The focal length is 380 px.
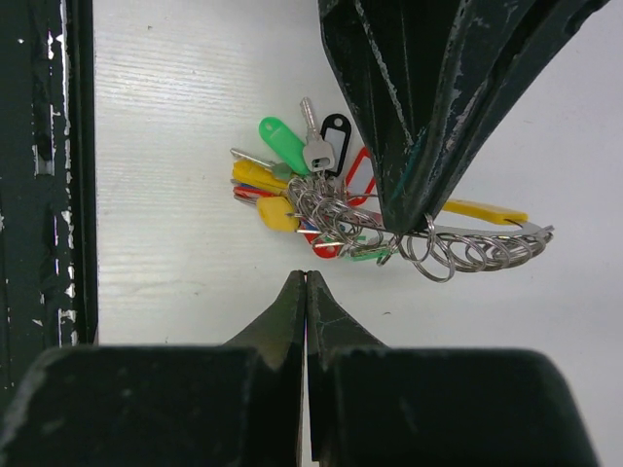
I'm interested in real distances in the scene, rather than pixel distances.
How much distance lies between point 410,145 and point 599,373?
381mm

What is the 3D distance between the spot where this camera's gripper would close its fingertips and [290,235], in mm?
129

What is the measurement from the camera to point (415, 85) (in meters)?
0.11

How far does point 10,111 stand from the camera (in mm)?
227

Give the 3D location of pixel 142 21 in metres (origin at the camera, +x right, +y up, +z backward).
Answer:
(-0.107, 0.136, -0.239)

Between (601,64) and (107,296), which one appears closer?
(107,296)

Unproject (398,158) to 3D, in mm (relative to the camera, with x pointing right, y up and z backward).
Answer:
(28, 25, -123)

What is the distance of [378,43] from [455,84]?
31mm

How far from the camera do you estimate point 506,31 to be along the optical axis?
0.09 m

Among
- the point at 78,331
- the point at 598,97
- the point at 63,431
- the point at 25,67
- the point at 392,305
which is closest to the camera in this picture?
the point at 63,431

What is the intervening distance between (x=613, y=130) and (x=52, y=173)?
0.44 metres

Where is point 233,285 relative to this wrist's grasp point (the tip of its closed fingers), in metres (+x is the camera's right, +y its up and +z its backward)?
(-0.054, -0.019, -0.123)

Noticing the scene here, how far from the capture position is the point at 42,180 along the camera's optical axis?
235 millimetres

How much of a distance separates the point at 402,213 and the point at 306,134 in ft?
0.53

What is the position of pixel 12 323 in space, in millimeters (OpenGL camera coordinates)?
(-192, -57, -241)

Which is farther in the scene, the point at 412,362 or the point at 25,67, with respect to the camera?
the point at 25,67

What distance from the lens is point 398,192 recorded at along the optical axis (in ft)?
0.42

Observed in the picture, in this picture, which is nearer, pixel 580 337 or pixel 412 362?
pixel 412 362

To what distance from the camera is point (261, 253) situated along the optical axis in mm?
274

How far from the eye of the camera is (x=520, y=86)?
0.10 metres

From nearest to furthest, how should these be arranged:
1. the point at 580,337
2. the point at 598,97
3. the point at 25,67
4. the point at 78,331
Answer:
the point at 25,67, the point at 78,331, the point at 598,97, the point at 580,337

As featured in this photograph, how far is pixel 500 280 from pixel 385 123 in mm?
251

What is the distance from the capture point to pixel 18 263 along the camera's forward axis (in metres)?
0.24

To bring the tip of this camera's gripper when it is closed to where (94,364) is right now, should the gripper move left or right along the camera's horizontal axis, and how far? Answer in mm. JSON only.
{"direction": "left", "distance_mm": 17}

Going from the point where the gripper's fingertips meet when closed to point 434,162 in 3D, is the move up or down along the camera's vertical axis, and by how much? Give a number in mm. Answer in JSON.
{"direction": "up", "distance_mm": 38}

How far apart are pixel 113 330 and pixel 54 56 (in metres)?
0.18

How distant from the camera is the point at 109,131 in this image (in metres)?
0.24
